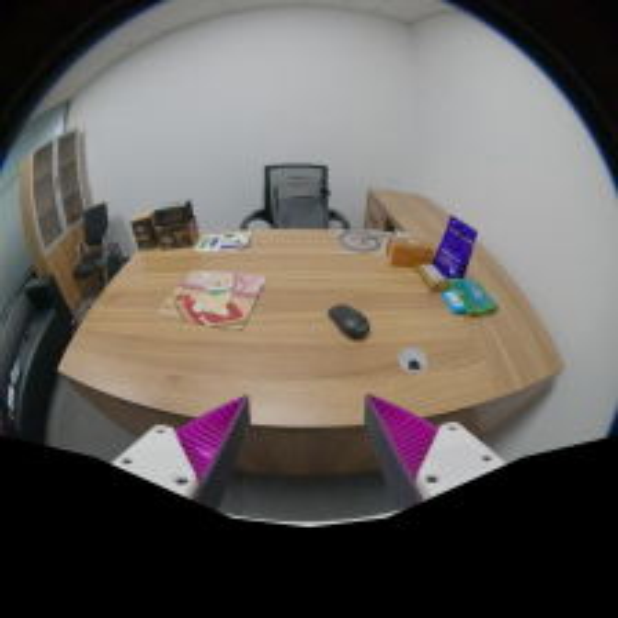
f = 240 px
upright purple box position in the image: (459, 244)
depth reading for point (260, 133): 147.1 cm
the small dark computer mouse range from camera: 51.9 cm
point (277, 440) distance from point (434, 172): 177.1 cm
